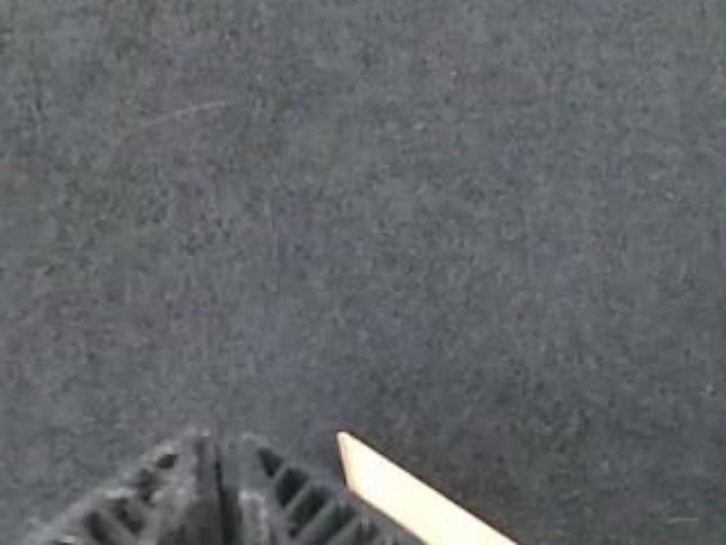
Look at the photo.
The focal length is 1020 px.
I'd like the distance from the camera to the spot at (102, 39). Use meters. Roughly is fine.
0.17 m

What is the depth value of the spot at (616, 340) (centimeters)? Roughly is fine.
17 cm

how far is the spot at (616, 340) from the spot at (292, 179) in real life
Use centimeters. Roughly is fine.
6 cm

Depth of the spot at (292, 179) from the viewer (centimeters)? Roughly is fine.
16 cm

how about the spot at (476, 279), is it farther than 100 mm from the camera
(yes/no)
Yes

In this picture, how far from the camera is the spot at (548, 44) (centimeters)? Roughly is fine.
17 cm

